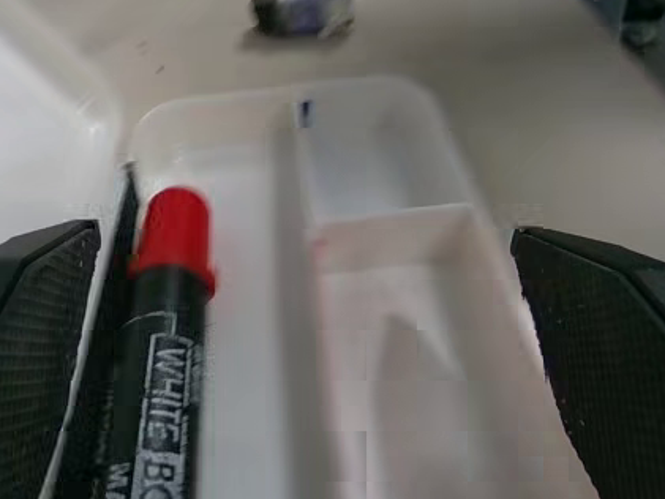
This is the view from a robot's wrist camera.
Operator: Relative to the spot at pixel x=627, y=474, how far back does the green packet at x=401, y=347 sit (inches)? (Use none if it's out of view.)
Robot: none
Operator: Point to the red cap, then give the depth in inches. (Use none if it's out of view.)
Robot: x=172, y=237, 6.3 inches
